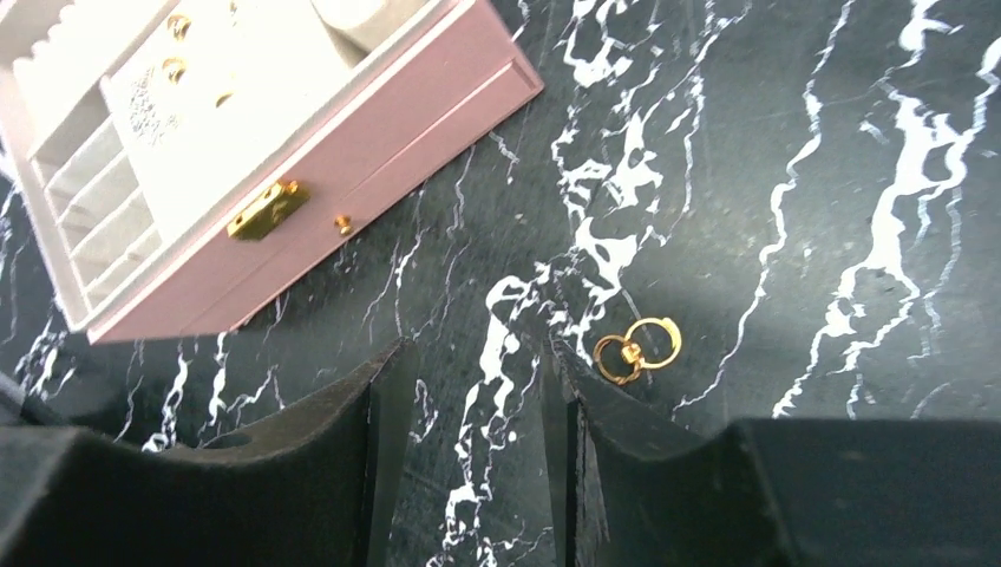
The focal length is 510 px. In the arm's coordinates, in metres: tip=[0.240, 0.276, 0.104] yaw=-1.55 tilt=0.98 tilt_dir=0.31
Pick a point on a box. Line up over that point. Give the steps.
Box: at (227, 138)
Going straight down, the gripper lands at: (560, 336)
Offset right in the image ≈ -0.111 m
Offset up in the image ≈ 0.081 m
Image right, in the arm's axes = (cos(yaw), sin(yaw)) = (cos(-1.55), sin(-1.55)) = (0.021, -1.000)
Image up, in the arm's axes = (-sin(yaw), cos(yaw)) = (1.000, 0.021)
Move = offset right * image right + offset up * image up = -0.111 * (0.021, -1.000) + 0.081 * (1.000, 0.021) = (0.079, 0.113) m
Target = tip + move = (0.240, 0.276) + (0.079, 0.113) = (0.319, 0.389) m
Distance to move = sqrt(0.079^2 + 0.113^2) = 0.138 m
Lined up before moving (within 0.02 m)? 0.138 >= 0.02, so no
